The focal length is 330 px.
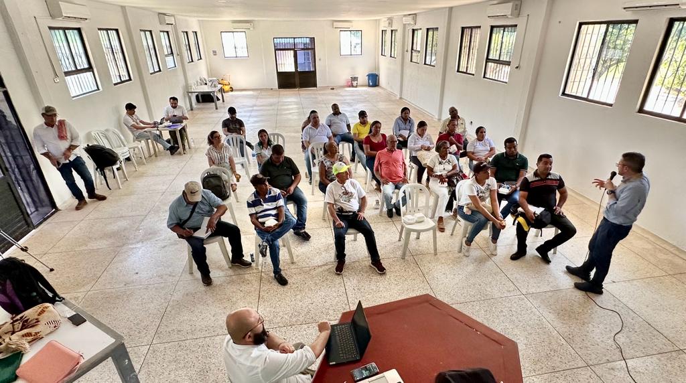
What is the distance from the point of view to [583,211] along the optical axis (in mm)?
4738

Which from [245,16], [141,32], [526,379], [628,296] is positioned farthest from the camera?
[245,16]

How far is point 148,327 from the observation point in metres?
2.92

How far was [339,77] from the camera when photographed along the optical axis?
16469mm

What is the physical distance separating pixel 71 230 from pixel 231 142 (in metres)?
2.71

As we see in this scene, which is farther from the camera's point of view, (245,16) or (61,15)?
(245,16)

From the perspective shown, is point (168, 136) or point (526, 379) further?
point (168, 136)

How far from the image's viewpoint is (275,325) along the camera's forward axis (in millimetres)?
2912

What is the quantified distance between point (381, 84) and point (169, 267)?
14.4m

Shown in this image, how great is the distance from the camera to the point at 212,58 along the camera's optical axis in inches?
607

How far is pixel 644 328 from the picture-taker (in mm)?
2822

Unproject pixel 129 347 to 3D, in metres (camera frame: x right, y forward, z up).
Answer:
(-1.76, 2.72, -1.29)

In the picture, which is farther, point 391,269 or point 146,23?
point 146,23

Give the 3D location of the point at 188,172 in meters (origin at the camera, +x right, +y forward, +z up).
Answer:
(-2.98, 6.34, 0.37)

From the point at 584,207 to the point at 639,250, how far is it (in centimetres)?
107

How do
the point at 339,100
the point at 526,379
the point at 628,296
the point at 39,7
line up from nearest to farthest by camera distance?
the point at 526,379 < the point at 628,296 < the point at 39,7 < the point at 339,100

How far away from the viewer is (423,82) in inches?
432

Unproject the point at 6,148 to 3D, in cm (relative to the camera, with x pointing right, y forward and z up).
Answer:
(-436, 425, 55)

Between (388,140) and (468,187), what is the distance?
4.23ft

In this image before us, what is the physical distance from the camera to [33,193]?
4.62 m

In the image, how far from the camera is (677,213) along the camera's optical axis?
3.80m

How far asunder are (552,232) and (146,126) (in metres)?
7.76

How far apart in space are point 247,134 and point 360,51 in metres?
9.77
